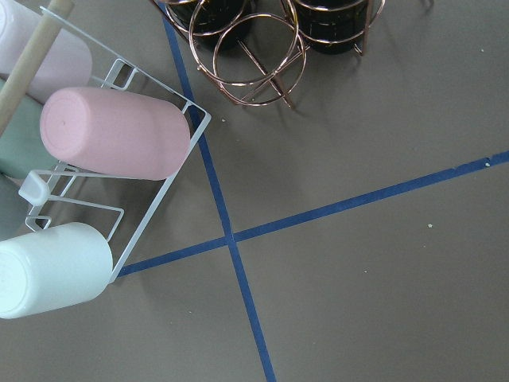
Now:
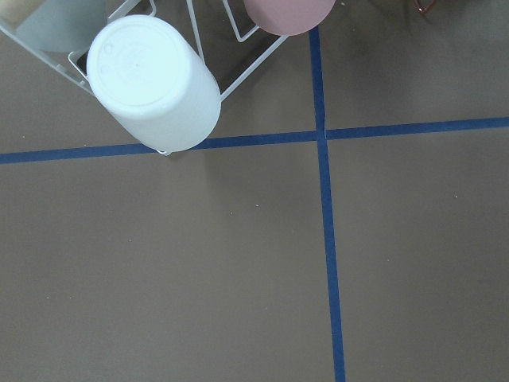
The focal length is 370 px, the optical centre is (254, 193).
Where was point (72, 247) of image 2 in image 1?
[58, 370]
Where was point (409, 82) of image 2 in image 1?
[296, 174]
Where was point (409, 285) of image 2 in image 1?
[340, 364]
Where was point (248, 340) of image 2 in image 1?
out of view
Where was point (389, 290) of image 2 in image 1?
[321, 371]
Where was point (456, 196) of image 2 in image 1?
[365, 271]
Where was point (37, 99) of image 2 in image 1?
hidden
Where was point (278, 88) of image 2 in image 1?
[186, 206]
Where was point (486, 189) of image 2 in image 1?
[394, 258]
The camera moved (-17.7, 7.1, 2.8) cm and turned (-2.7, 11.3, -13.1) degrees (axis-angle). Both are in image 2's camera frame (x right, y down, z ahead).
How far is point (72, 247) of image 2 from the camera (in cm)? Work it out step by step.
Same point in image 1: (58, 370)
Lens distortion: small
With the camera's turn undone = (58, 370) rotated by (2.7, -11.3, 13.1) degrees = (-82, 310)
Parallax in x = -82 - 72 = -154 px
Pixels from centre = -82 - 254 = -336 px
Depth = (focal length * move right - pixels from centre * move ahead) / parallax = (370 * (-17.7) - (-336) * 2.8) / (-154) = (-6549 - (-940.8)) / (-154) = -5608.2 / (-154) = 36.4 cm
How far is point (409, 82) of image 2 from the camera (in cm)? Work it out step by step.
Same point in image 1: (296, 174)
Lens distortion: small
With the camera's turn undone = (296, 174) rotated by (2.7, -11.3, 13.1) degrees = (229, 158)
Parallax in x = 229 - 409 = -180 px
Pixels from centre = 229 - 254 = -25 px
Depth = (focal length * move right - pixels from centre * move ahead) / parallax = (370 * (-17.7) - (-25) * 2.8) / (-180) = (-6549 - (-70)) / (-180) = -6479 / (-180) = 36.0 cm
